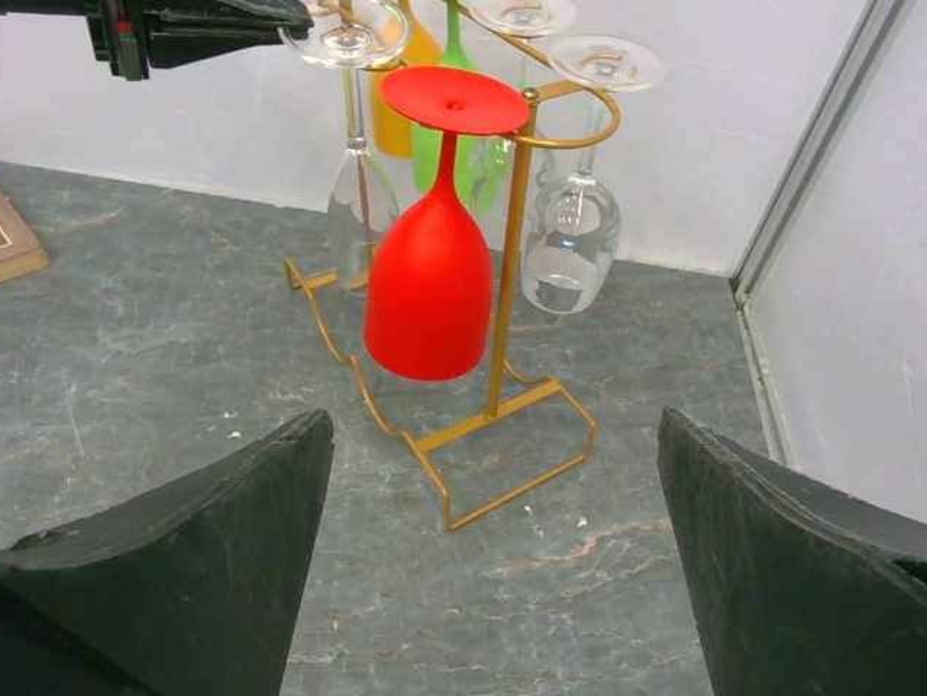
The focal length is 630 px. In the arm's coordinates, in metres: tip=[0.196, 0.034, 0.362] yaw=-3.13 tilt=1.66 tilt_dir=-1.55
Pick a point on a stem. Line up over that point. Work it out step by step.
Stem: pixel (597, 105)
Spot straight below the gripper: below the image
Offset right in the image ≈ 0.063 m
Offset up in the image ≈ 0.265 m
Image right, in the arm's axes = (cos(yaw), sin(yaw)) = (cos(-3.13), sin(-3.13)) = (-1.000, -0.012)
Image up, in the arm's axes = (-sin(yaw), cos(yaw)) = (0.012, -1.000)
Move = offset right × image right + offset up × image up = 0.063 × (-1.000, -0.012) + 0.265 × (0.012, -1.000) = (-0.060, -0.266) m
New position = tip + move = (0.196, 0.034) + (-0.060, -0.266) = (0.136, -0.232) m
Distance to move = √((-0.060)² + (-0.266)²) = 0.273 m
Lined up already (within 0.02 m)? 0.273 ≥ 0.02, so no
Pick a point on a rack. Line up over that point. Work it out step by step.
Rack: pixel (549, 387)
Spot straight below the gripper: below the image
Offset right in the image ≈ 0.079 m
Offset up in the image ≈ 0.286 m
Image right, in the arm's axes = (cos(yaw), sin(yaw)) = (cos(-3.13), sin(-3.13)) = (-1.000, -0.012)
Image up, in the arm's axes = (-sin(yaw), cos(yaw)) = (0.012, -1.000)
Move = offset right × image right + offset up × image up = 0.079 × (-1.000, -0.012) + 0.286 × (0.012, -1.000) = (-0.076, -0.287) m
New position = tip + move = (0.196, 0.034) + (-0.076, -0.287) = (0.120, -0.253) m
Distance to move = √((-0.076)² + (-0.287)²) = 0.297 m
Lined up already (within 0.02 m)? 0.297 ≥ 0.02, so no
